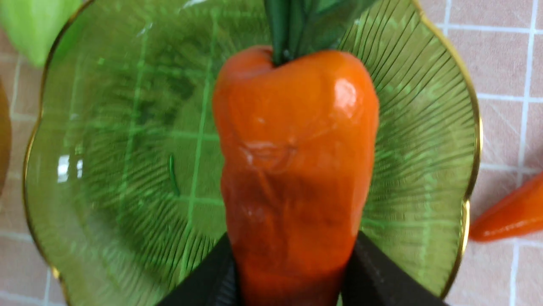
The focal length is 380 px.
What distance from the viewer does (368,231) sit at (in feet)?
0.717

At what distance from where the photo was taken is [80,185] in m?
0.233

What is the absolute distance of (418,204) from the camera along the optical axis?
209 millimetres

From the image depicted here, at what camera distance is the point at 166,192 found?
231 millimetres

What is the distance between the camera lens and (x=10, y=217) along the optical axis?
10.07 inches

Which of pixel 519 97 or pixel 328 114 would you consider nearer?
pixel 328 114

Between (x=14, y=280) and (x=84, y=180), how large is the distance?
92 mm

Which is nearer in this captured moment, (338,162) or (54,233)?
(338,162)

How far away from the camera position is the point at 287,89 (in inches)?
3.03

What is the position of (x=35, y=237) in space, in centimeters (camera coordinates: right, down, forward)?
(-13.8, 4.4, 21.8)

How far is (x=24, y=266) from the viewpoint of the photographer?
9.98 inches

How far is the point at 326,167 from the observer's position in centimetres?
7.7

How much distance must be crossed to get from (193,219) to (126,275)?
0.049 meters

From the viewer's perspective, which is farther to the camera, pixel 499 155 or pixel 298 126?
pixel 499 155

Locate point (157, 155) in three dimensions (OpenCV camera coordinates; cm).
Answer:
(-7.3, -0.3, 23.1)

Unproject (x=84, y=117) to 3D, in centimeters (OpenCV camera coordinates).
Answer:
(-11.8, -2.6, 23.4)

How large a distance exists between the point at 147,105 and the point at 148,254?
0.089 meters

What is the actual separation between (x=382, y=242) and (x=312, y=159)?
0.509 feet

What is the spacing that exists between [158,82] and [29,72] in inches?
3.64

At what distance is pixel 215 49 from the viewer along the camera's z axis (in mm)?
229
